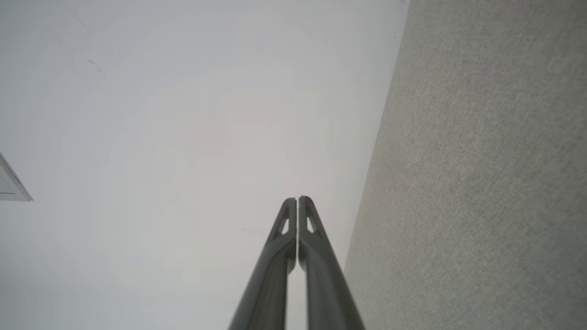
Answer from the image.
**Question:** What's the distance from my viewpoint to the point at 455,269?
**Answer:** 18.9 cm.

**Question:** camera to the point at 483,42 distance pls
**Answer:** 16.8 cm.

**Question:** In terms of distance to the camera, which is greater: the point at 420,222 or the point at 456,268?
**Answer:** The point at 420,222.

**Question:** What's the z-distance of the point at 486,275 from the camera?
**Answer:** 16.0 cm.

